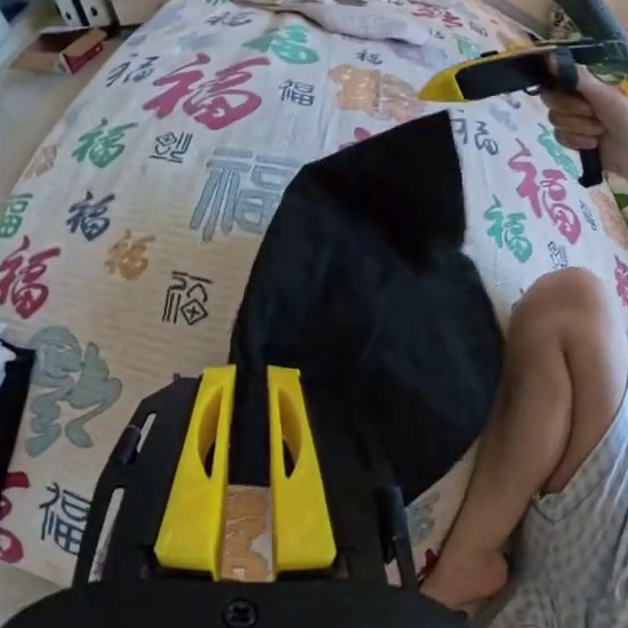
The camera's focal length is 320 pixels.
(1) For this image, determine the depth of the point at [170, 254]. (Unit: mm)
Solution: 352
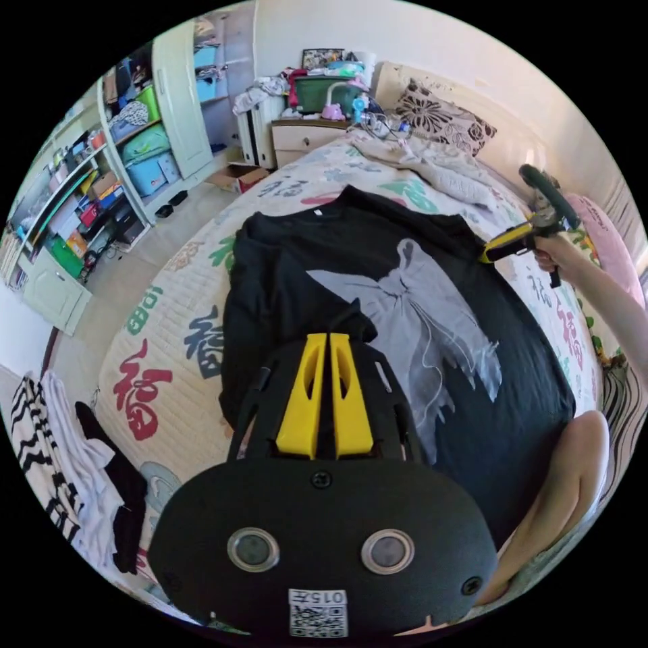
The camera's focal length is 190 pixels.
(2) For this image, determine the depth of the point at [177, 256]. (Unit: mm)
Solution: 248
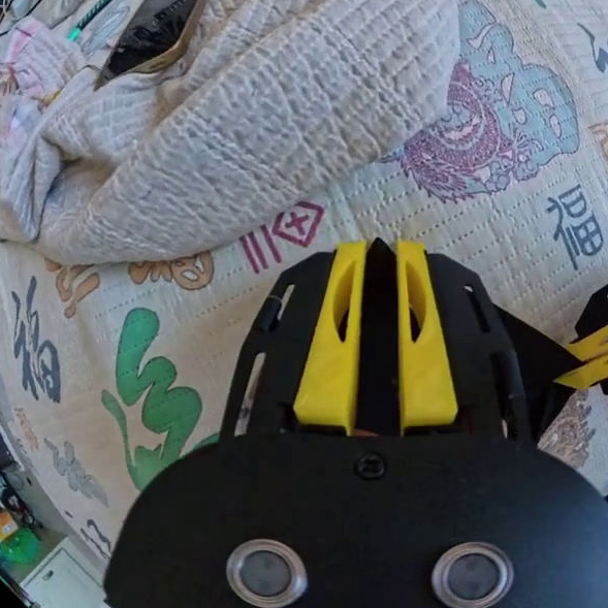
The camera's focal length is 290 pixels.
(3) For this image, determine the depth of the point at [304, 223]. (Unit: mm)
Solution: 157
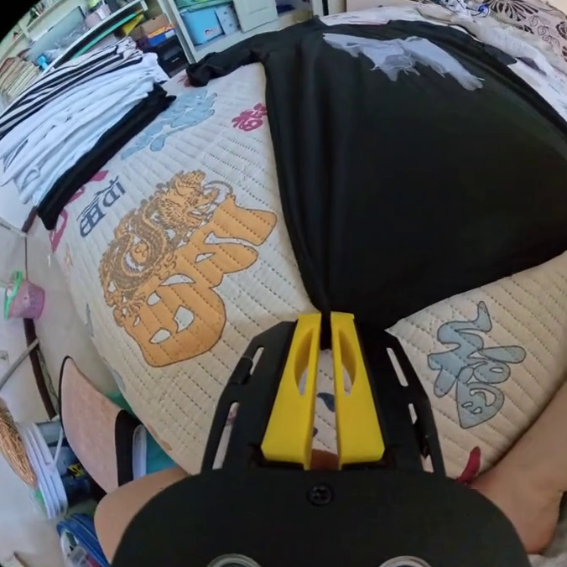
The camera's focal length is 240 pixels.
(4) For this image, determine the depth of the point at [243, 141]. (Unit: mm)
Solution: 222
